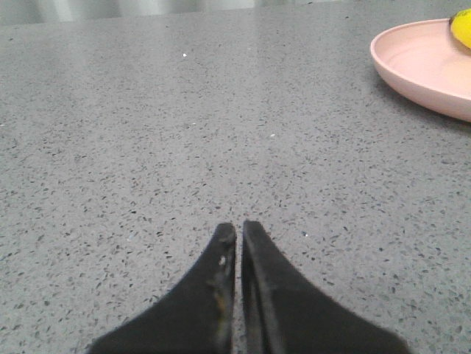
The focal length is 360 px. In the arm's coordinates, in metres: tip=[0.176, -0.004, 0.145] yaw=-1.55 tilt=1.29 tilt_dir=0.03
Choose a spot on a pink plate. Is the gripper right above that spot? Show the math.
Pink plate: at (419, 66)
Spot straight below the gripper: (235, 331)
Gap right in the image ≈ 0.167 m
Gap up in the image ≈ 0.242 m
Image right, in the arm's axes = (cos(yaw), sin(yaw)) = (cos(-1.55), sin(-1.55)) = (0.021, -1.000)
Image up, in the arm's axes = (-sin(yaw), cos(yaw)) = (1.000, 0.021)
Move = gap right · image right + gap up · image up = 0.167 · (0.021, -1.000) + 0.242 · (1.000, 0.021) = (0.246, -0.162) m
Goal = tip + move = (0.176, -0.004) + (0.246, -0.162) = (0.422, -0.166) m
Distance to move = √(0.246² + (-0.162)²) = 0.295 m
Lined up (within 0.02 m)? 0.295 ≥ 0.02, so no
